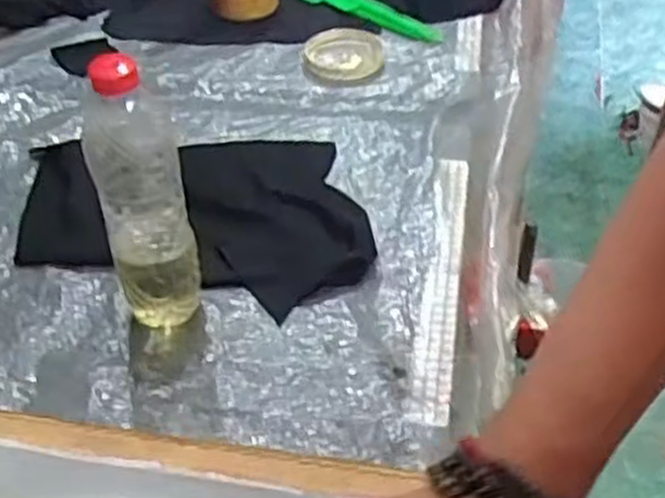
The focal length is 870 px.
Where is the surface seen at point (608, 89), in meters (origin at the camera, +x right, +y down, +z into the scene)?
(0.833, -0.481, 2.633)

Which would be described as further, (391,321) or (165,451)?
(391,321)

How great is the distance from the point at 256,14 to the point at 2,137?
1.248 feet

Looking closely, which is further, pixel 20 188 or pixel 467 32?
pixel 467 32

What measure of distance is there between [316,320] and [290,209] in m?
0.15

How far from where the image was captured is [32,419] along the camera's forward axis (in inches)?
21.90

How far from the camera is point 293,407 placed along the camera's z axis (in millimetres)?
640

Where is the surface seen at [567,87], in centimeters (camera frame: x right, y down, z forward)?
(69.8, -48.0, 259.1)

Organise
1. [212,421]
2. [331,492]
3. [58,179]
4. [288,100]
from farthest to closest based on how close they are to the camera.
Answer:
[288,100], [58,179], [212,421], [331,492]

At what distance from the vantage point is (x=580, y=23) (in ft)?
9.16

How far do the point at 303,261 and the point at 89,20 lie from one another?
534 mm

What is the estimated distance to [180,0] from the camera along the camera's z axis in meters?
1.10

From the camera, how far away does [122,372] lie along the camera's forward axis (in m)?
0.67

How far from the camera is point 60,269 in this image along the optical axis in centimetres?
75.3

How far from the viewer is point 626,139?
233.3cm

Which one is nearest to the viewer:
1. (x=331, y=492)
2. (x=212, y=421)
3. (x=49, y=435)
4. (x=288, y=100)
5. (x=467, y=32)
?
(x=331, y=492)

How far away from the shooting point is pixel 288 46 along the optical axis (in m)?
1.05

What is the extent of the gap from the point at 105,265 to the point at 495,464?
1.502ft

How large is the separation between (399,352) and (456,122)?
0.33 meters

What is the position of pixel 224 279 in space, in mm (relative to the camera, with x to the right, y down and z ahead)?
(-92, 27, 736)

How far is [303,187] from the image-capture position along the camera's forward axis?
0.84 metres

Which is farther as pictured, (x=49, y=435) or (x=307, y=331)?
(x=307, y=331)

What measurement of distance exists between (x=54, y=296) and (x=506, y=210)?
1.352ft
